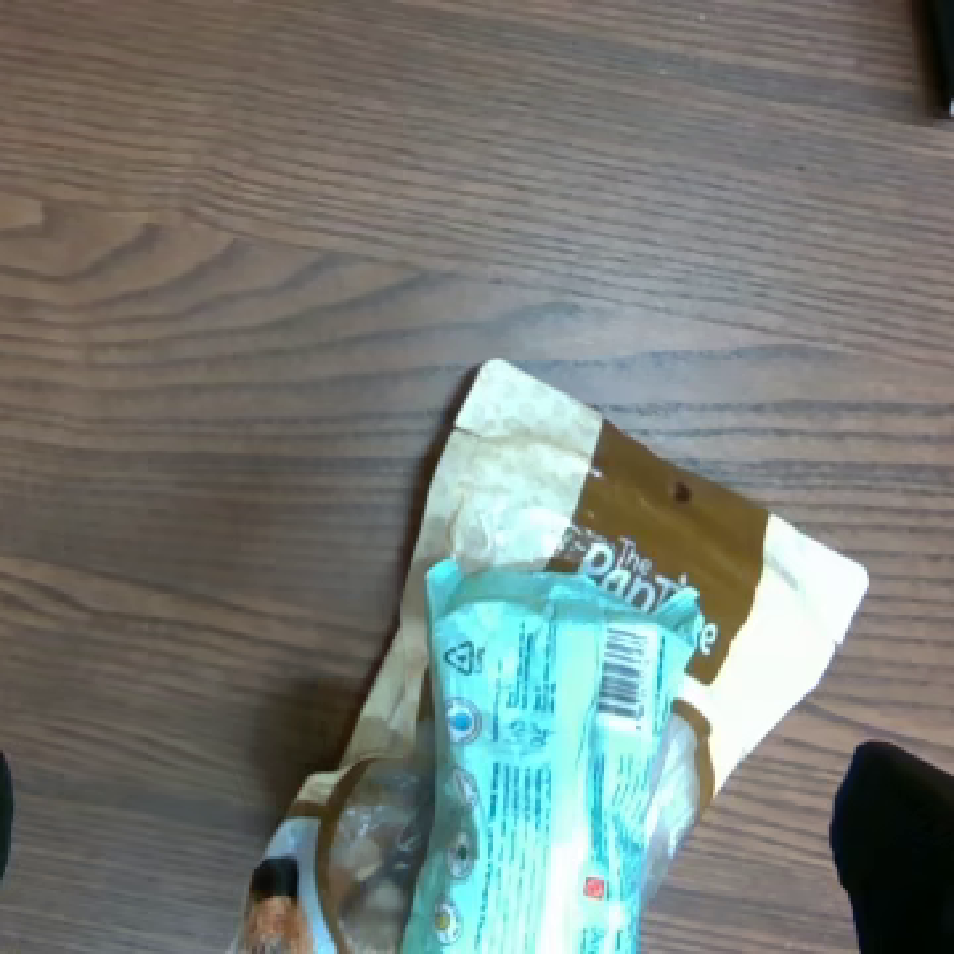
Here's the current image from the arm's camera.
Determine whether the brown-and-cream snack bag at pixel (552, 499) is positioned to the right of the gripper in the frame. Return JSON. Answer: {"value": true}
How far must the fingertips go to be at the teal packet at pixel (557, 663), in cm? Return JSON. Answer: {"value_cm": 15.5}
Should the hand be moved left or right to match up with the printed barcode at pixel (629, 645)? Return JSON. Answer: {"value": "right"}
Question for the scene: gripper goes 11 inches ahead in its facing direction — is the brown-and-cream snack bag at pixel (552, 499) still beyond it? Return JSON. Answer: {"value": false}
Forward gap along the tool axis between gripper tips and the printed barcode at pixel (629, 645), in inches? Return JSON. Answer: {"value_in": 5.1}
